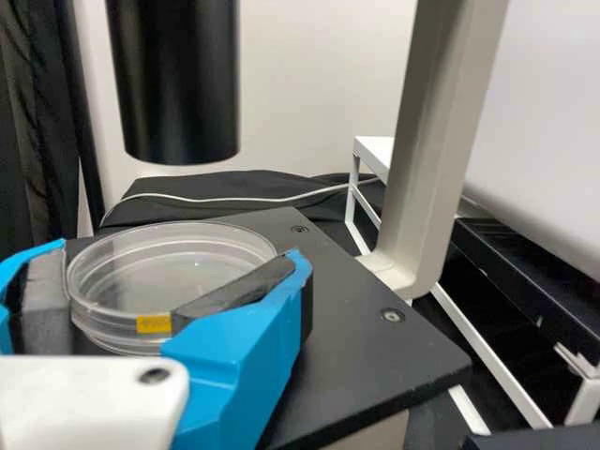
Please tell me the depth of the microscope stage at <380, 352> as seen from the camera.

18.2 cm.

From the viewpoint of this shot, is the point at <137, 21> under 10 cm away?

no

From where this photo was taken, how far away is the point at <127, 91>?

Maybe 15.0 cm.

